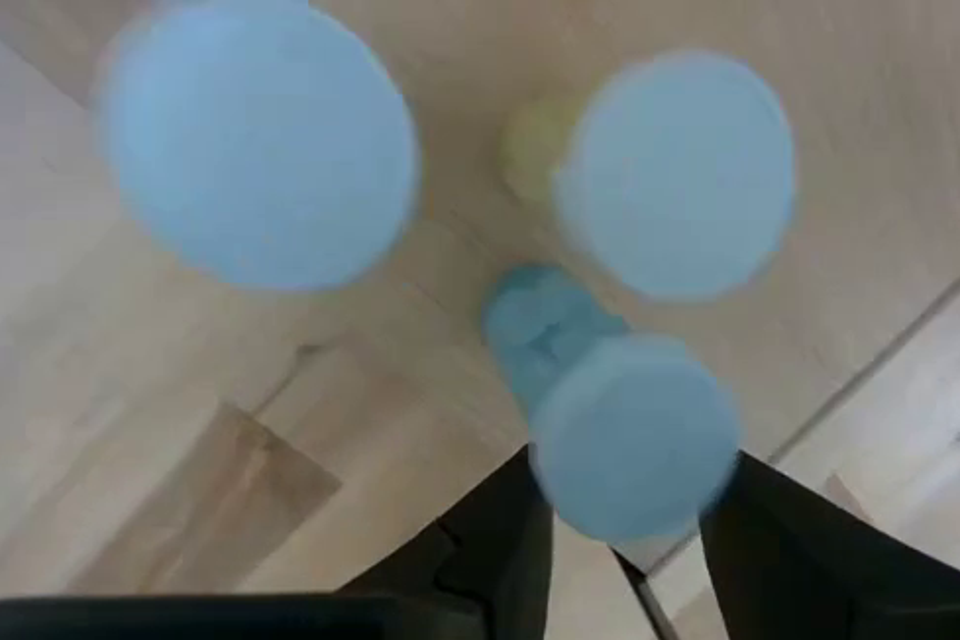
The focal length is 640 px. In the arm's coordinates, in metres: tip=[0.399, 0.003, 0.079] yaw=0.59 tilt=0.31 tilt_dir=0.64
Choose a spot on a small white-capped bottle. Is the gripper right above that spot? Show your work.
Small white-capped bottle: at (633, 432)
Spot straight below the gripper: (515, 337)
Gap right in the picture ≈ -0.008 m (measured in the arm's xy plane; from this camera angle, the point appears right of the landing spot)
Gap up in the picture ≈ 0.019 m (measured in the arm's xy plane; from this camera angle, the point appears below the landing spot)
Picture right, in the arm's axes = (cos(yaw), sin(yaw)) = (cos(0.59), sin(0.59)) = (0.831, 0.556)
Picture up, in the arm's axes = (-sin(yaw), cos(yaw)) = (-0.556, 0.831)
Move = gap right · picture right + gap up · picture up = -0.008 · (0.831, 0.556) + 0.019 · (-0.556, 0.831) = (-0.017, 0.011) m
Goal = tip + move = (0.399, 0.003) + (-0.017, 0.011) = (0.382, 0.014) m
Length of the move = √((-0.017)² + 0.011²) = 0.02025 m
Lined up (within 0.02 m)? 0.02025 ≥ 0.02, so no
